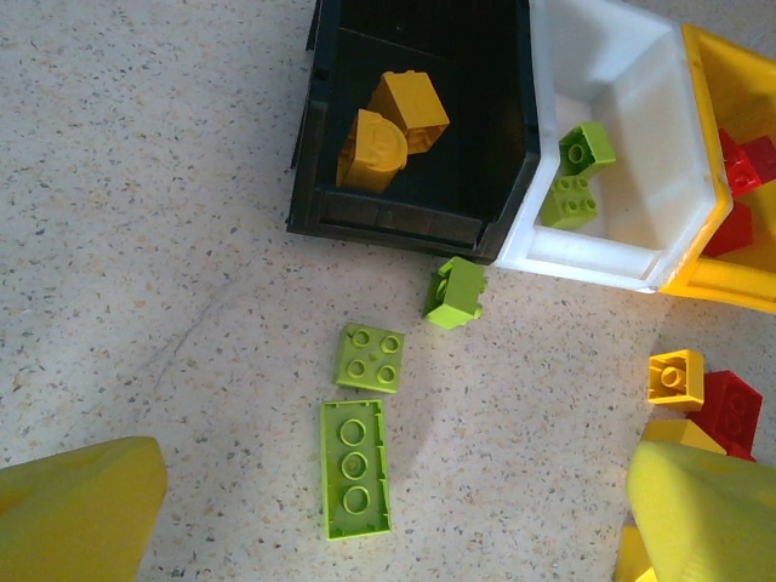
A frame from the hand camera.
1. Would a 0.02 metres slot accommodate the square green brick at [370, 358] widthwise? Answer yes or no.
no
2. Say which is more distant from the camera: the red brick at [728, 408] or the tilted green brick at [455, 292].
the red brick
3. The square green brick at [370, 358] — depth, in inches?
9.6 inches
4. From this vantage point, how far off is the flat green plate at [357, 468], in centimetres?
23.6 centimetres
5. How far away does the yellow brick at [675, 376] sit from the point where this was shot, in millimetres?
311 millimetres
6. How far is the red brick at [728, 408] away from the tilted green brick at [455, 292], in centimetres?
20.8 centimetres
